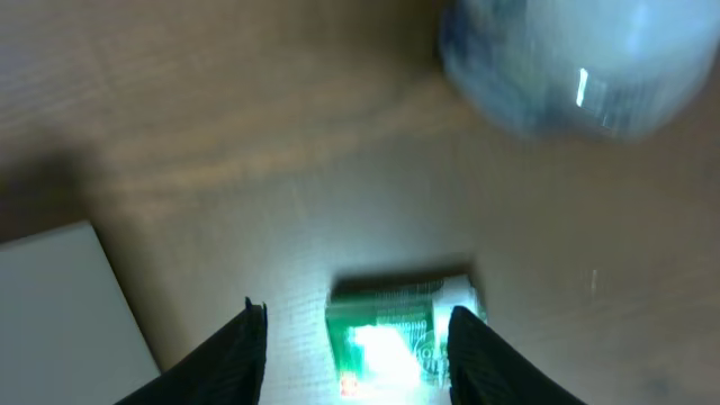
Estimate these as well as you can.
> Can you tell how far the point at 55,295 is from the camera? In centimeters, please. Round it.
Approximately 20 centimeters.
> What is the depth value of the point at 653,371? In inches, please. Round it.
Approximately 9 inches.
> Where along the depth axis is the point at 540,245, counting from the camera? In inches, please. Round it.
Approximately 9 inches.
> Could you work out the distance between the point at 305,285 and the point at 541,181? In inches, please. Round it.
Approximately 6 inches.
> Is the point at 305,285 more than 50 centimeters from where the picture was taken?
No.
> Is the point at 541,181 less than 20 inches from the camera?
Yes.
